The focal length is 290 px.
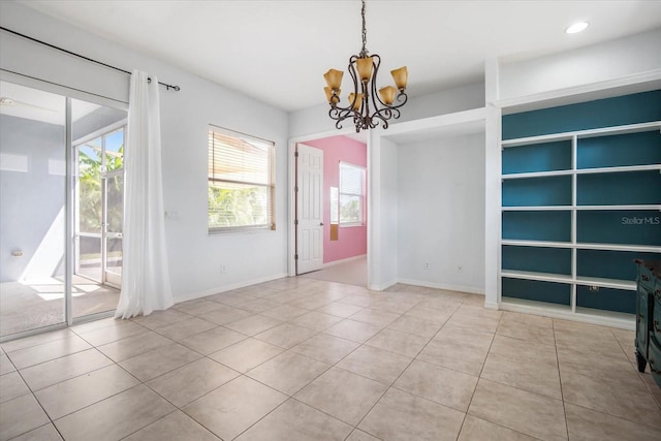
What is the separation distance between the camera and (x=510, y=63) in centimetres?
360

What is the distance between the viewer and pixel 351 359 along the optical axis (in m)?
2.39

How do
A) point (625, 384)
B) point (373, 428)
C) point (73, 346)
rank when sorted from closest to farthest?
point (373, 428) < point (625, 384) < point (73, 346)

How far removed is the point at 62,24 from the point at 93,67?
0.41 metres

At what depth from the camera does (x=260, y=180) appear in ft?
17.3

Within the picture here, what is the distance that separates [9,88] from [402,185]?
4884 millimetres

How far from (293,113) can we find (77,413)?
16.5 feet

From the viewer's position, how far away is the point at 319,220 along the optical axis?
627cm

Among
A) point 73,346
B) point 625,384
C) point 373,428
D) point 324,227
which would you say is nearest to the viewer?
point 373,428

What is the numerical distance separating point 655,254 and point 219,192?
17.8 ft

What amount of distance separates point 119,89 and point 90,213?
1.56 m

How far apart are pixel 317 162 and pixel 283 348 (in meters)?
4.32

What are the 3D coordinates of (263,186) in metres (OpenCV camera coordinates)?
(-1.21, -0.62, 5.30)

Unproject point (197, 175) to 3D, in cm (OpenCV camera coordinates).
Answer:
(-188, -64, 416)

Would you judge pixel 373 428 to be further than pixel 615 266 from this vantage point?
No

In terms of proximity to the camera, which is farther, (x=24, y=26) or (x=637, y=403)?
(x=24, y=26)

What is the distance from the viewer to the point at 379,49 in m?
3.38

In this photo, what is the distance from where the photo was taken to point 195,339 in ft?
9.16

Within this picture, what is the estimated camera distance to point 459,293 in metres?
4.39

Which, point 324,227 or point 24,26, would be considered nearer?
point 24,26

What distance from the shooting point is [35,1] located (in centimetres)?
265

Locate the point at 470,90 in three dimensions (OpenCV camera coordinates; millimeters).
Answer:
(2003, -1862, 4195)

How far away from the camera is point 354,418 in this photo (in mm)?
1701
